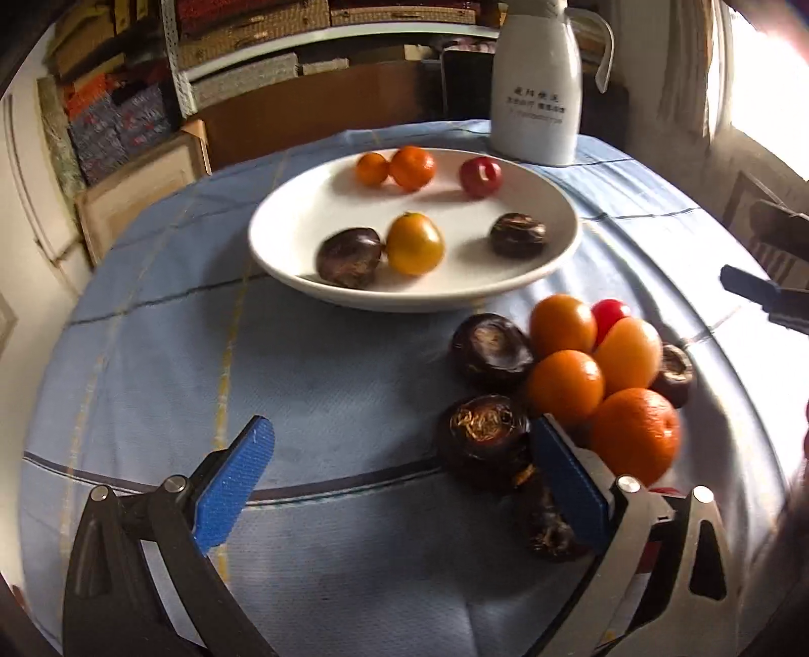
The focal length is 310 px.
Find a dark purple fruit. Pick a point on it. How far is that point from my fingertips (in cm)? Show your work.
Where the fingertips would meet: pixel (399, 413), depth ≈ 13.1 cm
Dark purple fruit: pixel (347, 261), depth ≈ 16.5 cm
Ahead = object depth - fingertip depth = 16.5 - 13.1 = 3.4 cm
Right of the fingertips ≈ -2.9 cm
Down from the fingertips ≈ -7.4 cm
Distance = √(ahead² + right² + down²) = √(3.4² + (-2.9)² + (-7.4)²) = 8.6 cm
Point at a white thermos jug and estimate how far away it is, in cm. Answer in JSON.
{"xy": [526, 138], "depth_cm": 35.0}
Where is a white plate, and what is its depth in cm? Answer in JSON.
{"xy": [324, 201], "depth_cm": 27.5}
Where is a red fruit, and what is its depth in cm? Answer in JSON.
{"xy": [481, 176], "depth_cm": 24.7}
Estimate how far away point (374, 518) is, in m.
0.11
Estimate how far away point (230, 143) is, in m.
0.83
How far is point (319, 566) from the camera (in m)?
0.10
